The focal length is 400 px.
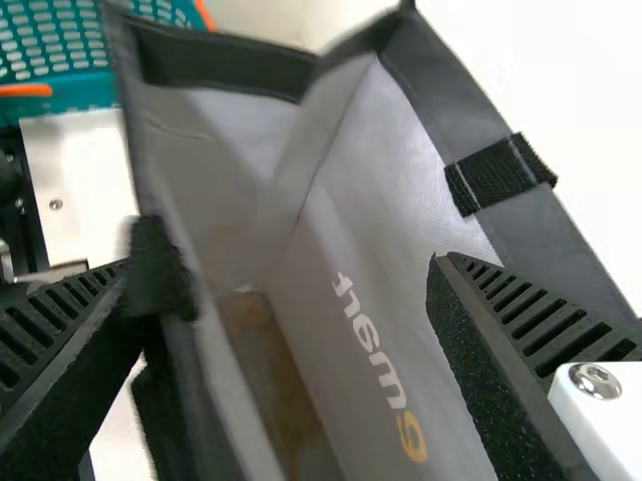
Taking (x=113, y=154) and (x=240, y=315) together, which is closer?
(x=240, y=315)

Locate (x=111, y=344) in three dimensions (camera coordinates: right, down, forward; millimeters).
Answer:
(-46, 23, 86)

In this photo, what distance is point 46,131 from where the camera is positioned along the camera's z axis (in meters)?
0.532

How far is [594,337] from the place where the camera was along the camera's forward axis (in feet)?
0.253

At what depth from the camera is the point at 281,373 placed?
45.8 centimetres

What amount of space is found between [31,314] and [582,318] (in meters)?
0.113

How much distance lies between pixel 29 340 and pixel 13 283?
472 millimetres

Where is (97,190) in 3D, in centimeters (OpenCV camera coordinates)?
(-29.5, -6.5, 51.6)

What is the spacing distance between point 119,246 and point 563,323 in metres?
0.512

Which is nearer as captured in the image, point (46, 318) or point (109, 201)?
point (46, 318)

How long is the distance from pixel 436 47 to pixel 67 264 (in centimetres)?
46.8

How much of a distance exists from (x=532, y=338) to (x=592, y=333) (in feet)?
0.039

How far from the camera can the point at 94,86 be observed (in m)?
0.527

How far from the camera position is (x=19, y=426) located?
0.062 metres

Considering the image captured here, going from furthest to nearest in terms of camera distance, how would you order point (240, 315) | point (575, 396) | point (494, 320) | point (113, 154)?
point (113, 154) > point (240, 315) > point (494, 320) > point (575, 396)

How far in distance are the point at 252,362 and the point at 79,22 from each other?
607 millimetres

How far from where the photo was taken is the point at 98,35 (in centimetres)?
64.4

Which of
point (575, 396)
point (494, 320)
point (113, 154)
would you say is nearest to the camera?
point (575, 396)

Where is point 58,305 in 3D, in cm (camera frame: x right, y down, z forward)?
(-5.9, 1.5, 8.7)

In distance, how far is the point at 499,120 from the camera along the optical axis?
183 mm

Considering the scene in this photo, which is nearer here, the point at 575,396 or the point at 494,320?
the point at 575,396

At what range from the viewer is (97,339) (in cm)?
8.1

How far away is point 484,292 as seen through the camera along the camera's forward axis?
0.093 metres
